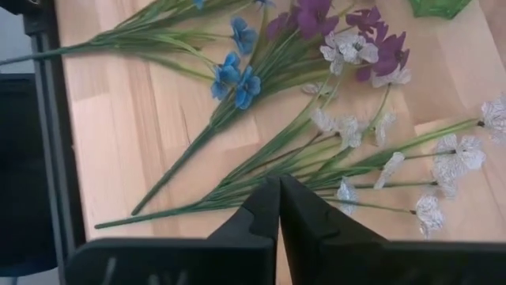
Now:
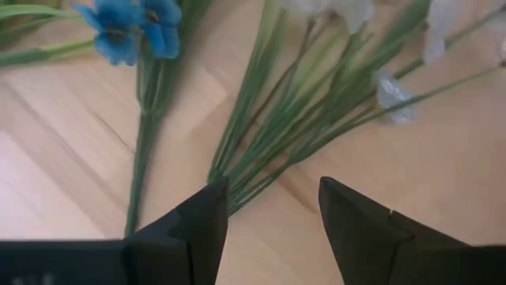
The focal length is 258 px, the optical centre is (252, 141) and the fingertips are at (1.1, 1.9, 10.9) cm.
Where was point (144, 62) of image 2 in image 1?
[226, 101]
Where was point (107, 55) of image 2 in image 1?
[213, 92]
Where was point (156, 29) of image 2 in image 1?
[243, 93]
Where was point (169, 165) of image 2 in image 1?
[204, 162]
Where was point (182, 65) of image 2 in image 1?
[244, 112]
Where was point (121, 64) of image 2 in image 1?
[215, 98]
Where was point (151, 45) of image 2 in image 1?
[235, 97]
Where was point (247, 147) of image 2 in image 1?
[253, 176]
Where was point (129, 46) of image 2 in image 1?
[224, 91]
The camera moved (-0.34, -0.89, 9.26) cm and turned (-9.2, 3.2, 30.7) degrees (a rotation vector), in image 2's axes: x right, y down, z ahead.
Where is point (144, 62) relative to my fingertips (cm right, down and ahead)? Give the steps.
Match in image 1: (226, 101)
Lens distortion: small
With the camera's turn undone = (226, 101) rotated by (9.2, -3.2, -30.7) degrees = (182, 82)
Parallax in x = 182 − 144 = 38 px
Pixels from centre = 182 − 252 = -70 px
Depth = (focal length × move right − pixels from centre × move ahead) ÷ parallax = (258 × (-0.34) − (-70) × 9.26) ÷ 38 = (-87.72 − (-648.2)) ÷ 38 = 560.48 ÷ 38 = 14.7 cm
Right of the camera = (x − centre x) × depth ÷ focal length = (144 − 252) × 14.7 ÷ 258 = -6.2 cm
Down from the camera = (y − centre y) × depth ÷ focal length = (62 − 141) × 14.7 ÷ 258 = -4.5 cm
Offset = (right, down, depth) − fingertips = (-6.2, -4.5, 14.7) − (1.1, 1.9, 10.9) = (-7.3, -6.4, 3.8) cm
Is that point where the fingertips would close? no
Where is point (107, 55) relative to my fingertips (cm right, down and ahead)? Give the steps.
Match in image 1: (213, 92)
Lens distortion: small
With the camera's turn undone = (213, 92) rotated by (9.2, -3.2, -30.7) degrees = (165, 81)
Parallax in x = 165 − 107 = 58 px
Pixels from centre = 165 − 252 = -87 px
Depth = (focal length × move right − pixels from centre × move ahead) ÷ parallax = (258 × (-0.34) − (-87) × 9.26) ÷ 58 = (-87.72 − (-805.62)) ÷ 58 = 717.9 ÷ 58 = 12.4 cm
Right of the camera = (x − centre x) × depth ÷ focal length = (107 − 252) × 12.4 ÷ 258 = -7.0 cm
Down from the camera = (y − centre y) × depth ÷ focal length = (55 − 141) × 12.4 ÷ 258 = -4.1 cm
Offset = (right, down, depth) − fingertips = (-7.0, -4.1, 12.4) − (1.1, 1.9, 10.9) = (-8.1, -6.0, 1.5) cm
Is that point where the fingertips would close? no
